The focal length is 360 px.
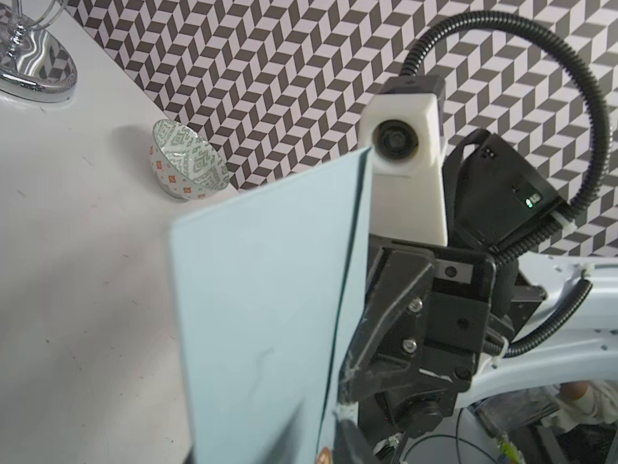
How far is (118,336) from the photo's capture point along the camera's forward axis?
0.975 ft

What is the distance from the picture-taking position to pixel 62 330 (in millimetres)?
264

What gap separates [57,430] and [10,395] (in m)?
0.038

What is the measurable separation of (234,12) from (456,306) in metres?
0.576

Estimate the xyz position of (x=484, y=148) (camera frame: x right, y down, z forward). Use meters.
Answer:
(0.106, -0.049, 0.237)

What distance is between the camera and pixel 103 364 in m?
0.274

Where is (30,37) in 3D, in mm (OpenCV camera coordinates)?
(-337, -220, 387)

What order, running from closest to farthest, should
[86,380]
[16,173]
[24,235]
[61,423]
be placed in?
[61,423]
[86,380]
[24,235]
[16,173]

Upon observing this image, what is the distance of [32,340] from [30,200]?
0.133m

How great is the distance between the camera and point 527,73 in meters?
0.577

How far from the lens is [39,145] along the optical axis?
1.136 feet

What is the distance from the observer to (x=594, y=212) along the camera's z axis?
25.08 inches

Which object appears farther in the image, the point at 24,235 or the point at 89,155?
the point at 89,155

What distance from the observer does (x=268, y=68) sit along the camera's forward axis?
2.001ft

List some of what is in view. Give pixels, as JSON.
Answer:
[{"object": "envelope", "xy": [261, 298]}, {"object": "patterned bowl", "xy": [188, 164]}]

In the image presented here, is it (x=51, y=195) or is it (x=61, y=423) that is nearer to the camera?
(x=61, y=423)

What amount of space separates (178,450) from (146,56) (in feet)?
2.017

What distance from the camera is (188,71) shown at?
62.7 centimetres
